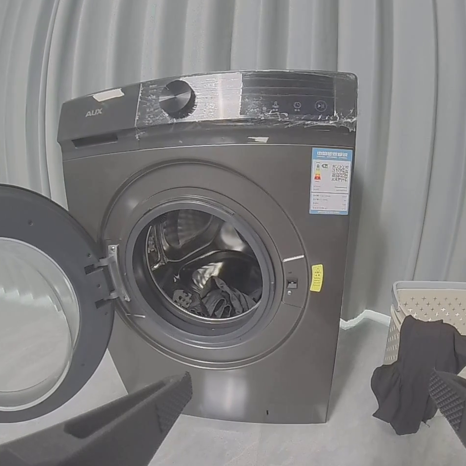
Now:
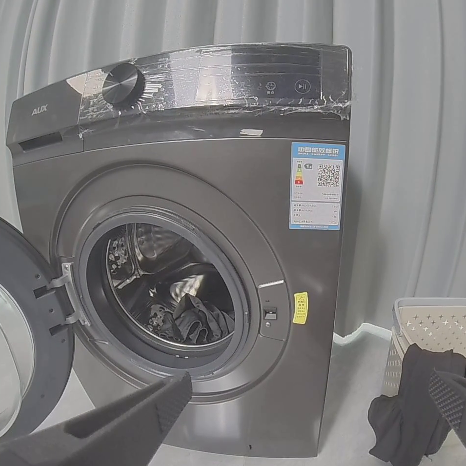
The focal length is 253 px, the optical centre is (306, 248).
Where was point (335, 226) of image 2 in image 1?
[345, 213]
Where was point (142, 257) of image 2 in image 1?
[167, 246]
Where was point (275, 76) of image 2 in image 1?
[300, 98]
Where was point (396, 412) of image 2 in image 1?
[396, 376]
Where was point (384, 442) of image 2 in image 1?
[385, 405]
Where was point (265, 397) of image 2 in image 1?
[284, 360]
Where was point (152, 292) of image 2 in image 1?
[176, 278]
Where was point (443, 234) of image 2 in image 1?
[438, 227]
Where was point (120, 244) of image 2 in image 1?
[153, 233]
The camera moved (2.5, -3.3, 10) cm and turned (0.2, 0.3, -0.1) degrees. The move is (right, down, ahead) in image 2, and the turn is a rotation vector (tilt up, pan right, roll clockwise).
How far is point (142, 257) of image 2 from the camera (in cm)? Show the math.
In image 1: (167, 246)
Lens distortion: too large to triangulate
Depth by eye ≈ 68.1 cm
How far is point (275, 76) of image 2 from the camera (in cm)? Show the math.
In image 1: (300, 98)
Lens distortion: too large to triangulate
Depth by eye ≈ 26.8 cm
